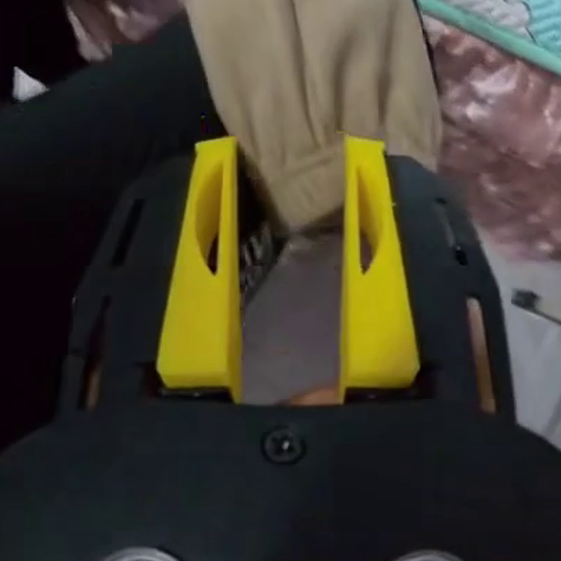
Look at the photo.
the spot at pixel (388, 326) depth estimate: 7.3 centimetres
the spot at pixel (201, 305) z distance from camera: 7.6 centimetres
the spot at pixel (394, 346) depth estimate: 7.1 centimetres
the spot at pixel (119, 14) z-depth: 52.4 centimetres
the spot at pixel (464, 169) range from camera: 52.8 centimetres
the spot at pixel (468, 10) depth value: 25.5 centimetres
